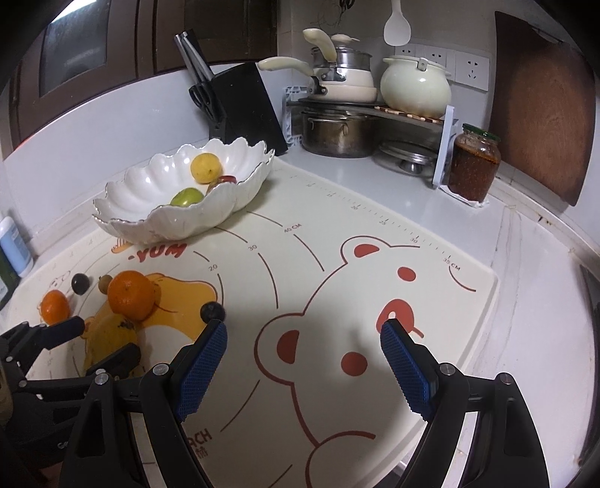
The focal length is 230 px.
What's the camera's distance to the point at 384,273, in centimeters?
22.2
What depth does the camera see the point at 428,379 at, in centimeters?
6.5
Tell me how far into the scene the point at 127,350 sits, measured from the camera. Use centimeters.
11.8
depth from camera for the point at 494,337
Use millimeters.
155
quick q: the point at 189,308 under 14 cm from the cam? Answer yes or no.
No.
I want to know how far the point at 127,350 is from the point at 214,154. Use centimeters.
37.5
